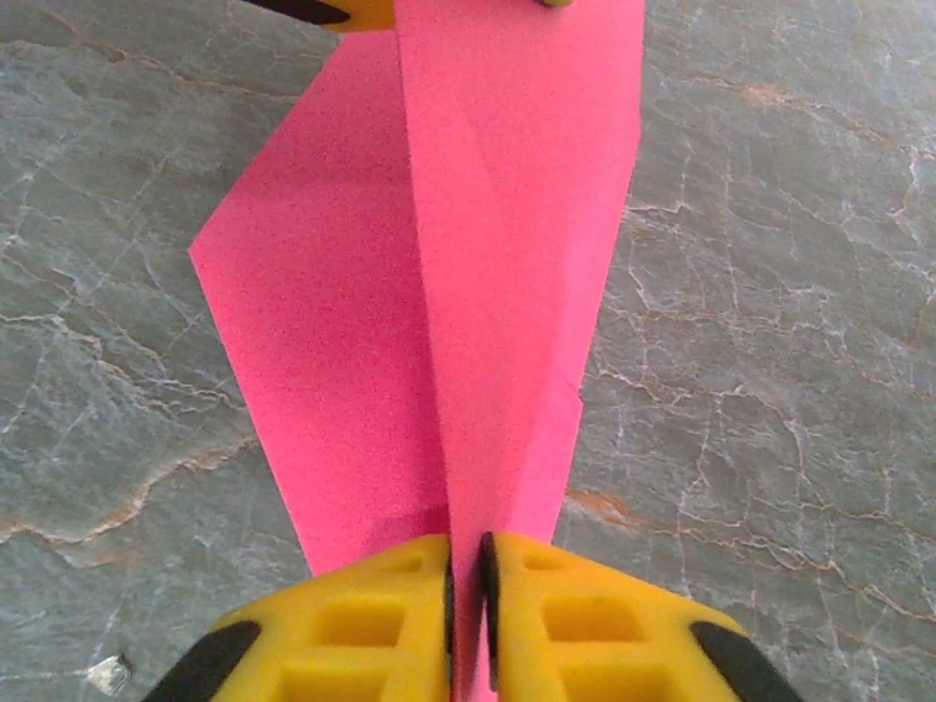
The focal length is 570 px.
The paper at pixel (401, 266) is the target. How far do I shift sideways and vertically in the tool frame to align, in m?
Shift 0.016 m to the left and 0.033 m up.
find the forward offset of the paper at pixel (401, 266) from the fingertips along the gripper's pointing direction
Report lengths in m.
Close to 0.051 m.
